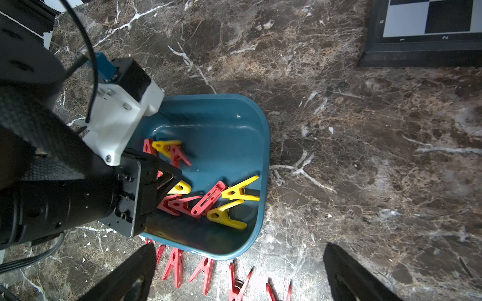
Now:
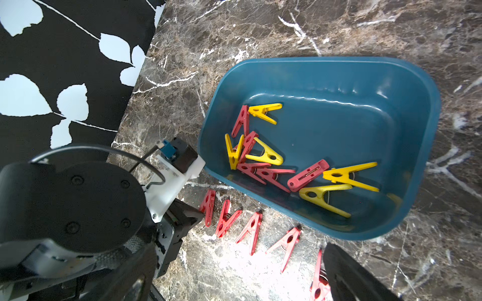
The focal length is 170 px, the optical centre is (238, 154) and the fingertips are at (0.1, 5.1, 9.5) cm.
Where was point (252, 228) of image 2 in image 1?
[173, 261]
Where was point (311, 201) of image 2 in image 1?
[216, 222]
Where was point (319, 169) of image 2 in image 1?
[217, 190]
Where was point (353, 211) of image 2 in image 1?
[248, 220]
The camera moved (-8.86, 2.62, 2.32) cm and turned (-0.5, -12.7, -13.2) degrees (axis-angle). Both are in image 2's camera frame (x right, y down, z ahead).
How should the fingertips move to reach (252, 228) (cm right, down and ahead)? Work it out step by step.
In image 1: (173, 261)
Lens distortion: small
Without the rotation = (173, 261) rotated by (0.5, 12.7, 13.2) degrees = (193, 239)
Disparity in x = 193 − 252 = -59 px
Pixels from centre = 193 − 238 = -45 px
Depth = (focal length × move right − pixels from centre × move ahead) / disparity = (170 × (-8.86) − (-45) × 2.32) / (-59) = (-1506.2 − (-104.4)) / (-59) = -1401.8 / (-59) = 23.8 cm
Right of the camera ≈ 2.0 cm
Down from the camera ≈ 9.7 cm
From the fingertips = (right, down, depth) − fingertips = (2.0, 9.7, 23.8) − (0.1, 5.1, 9.5) = (1.9, 4.6, 14.3) cm
Between the fingers? no
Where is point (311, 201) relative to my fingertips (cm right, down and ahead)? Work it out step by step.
In image 1: (216, 222)
Lens distortion: small
Without the rotation = (216, 222) rotated by (0.5, 12.7, 13.2) degrees = (239, 217)
Disparity in x = 239 − 311 = -72 px
Pixels from centre = 239 − 238 = 1 px
Depth = (focal length × move right − pixels from centre × move ahead) / disparity = (170 × (-8.86) − 1 × 2.32) / (-72) = (-1506.2 − 2.32) / (-72) = -1508.52 / (-72) = 21.0 cm
Right of the camera ≈ 9.0 cm
Down from the camera ≈ 5.5 cm
From the fingertips = (right, down, depth) − fingertips = (9.0, 5.5, 21.0) − (0.1, 5.1, 9.5) = (8.9, 0.4, 11.5) cm
Between the fingers? no
